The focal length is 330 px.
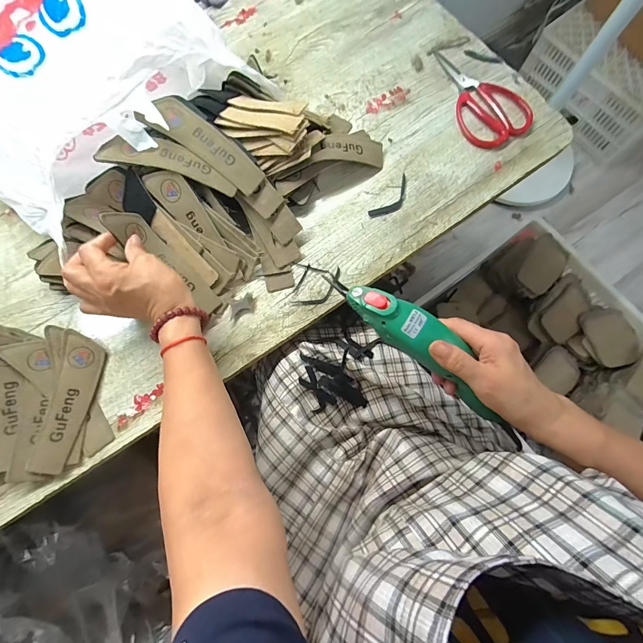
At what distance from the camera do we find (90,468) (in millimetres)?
374

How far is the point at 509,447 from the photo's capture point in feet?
1.378

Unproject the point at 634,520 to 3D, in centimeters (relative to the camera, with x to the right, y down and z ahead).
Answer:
(18.6, 11.8, 19.7)

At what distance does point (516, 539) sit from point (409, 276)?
0.851 meters

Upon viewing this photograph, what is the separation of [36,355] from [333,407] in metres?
0.353

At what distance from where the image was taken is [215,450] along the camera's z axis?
0.277m

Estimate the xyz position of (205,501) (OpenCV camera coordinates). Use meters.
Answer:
(-0.089, 0.138, 0.256)

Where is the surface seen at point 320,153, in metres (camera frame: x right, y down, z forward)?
(-0.001, -0.218, 0.429)

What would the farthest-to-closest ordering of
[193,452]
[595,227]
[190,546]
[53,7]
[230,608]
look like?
[595,227], [53,7], [193,452], [190,546], [230,608]

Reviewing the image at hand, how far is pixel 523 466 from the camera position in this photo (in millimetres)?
258

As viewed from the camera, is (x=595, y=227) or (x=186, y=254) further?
(x=595, y=227)

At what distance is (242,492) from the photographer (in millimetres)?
265

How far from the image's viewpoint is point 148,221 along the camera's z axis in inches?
15.79

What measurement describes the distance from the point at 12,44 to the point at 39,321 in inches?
12.19

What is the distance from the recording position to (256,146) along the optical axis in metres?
0.415

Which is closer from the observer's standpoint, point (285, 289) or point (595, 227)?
point (285, 289)

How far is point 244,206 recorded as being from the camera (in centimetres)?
41.4

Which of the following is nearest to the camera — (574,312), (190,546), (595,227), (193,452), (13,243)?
(190,546)

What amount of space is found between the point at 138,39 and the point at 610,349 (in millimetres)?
1008

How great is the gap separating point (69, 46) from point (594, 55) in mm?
1058

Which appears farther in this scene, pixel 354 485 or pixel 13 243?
pixel 13 243

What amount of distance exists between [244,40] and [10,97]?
0.351 metres

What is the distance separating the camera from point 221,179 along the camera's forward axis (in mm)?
396
